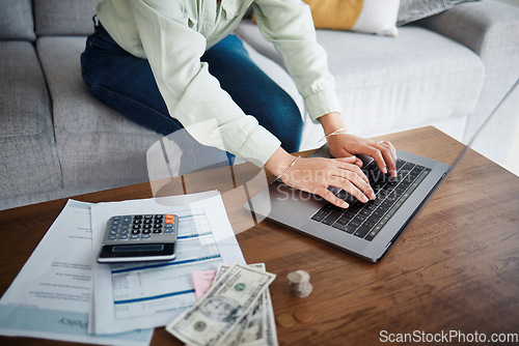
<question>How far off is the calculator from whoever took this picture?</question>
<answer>1018 mm</answer>
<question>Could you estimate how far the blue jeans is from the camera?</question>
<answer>1460 mm</answer>
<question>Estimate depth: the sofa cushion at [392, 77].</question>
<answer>1834 mm</answer>
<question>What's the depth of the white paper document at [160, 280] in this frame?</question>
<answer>972 mm</answer>
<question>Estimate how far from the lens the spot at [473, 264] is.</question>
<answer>1018 mm</answer>
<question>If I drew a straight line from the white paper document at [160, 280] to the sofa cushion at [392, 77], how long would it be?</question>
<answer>1119 mm</answer>
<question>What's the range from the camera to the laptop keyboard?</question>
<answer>1114 mm</answer>
